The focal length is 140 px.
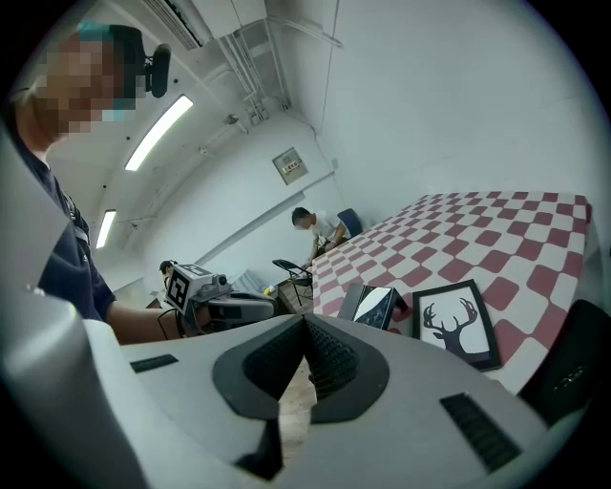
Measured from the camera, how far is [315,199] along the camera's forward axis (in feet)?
8.232

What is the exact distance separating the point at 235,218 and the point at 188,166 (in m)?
1.482

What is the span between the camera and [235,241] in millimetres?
2743

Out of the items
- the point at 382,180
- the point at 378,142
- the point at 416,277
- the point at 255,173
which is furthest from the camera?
the point at 255,173

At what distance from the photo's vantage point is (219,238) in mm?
2702

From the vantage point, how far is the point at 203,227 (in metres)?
2.658

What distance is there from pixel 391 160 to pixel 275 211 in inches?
80.76

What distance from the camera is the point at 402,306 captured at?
28.2 centimetres

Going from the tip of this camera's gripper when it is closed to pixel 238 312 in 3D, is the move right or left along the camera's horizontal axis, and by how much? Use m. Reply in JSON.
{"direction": "left", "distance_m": 0.089}

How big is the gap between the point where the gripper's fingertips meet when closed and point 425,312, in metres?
0.310

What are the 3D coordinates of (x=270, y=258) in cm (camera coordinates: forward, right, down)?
(279.8, -67.6, 28.9)

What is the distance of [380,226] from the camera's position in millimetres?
860

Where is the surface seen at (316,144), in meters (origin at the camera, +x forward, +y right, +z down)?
(2.288, 0.208, -1.778)

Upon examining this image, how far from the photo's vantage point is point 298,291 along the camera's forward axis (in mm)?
2298

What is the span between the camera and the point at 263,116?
6.904 ft

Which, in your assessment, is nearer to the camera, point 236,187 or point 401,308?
point 401,308

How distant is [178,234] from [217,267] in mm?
1258

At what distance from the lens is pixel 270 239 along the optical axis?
2.720 m

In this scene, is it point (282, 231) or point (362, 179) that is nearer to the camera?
point (362, 179)

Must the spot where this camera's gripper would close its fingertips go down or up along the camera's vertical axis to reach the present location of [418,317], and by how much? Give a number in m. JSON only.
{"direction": "down", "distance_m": 0.102}

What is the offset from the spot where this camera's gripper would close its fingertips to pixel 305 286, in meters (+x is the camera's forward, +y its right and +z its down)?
(1.491, 0.009, 0.427)

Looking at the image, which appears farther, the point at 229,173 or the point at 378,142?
the point at 229,173

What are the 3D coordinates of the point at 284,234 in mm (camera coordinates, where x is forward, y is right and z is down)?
(2694, -393, -175)

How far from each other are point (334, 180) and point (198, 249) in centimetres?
315.8

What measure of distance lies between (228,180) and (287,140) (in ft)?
4.410

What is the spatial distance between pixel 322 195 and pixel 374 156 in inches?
52.63

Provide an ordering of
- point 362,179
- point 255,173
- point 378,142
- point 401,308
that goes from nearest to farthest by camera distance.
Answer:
point 401,308, point 378,142, point 362,179, point 255,173
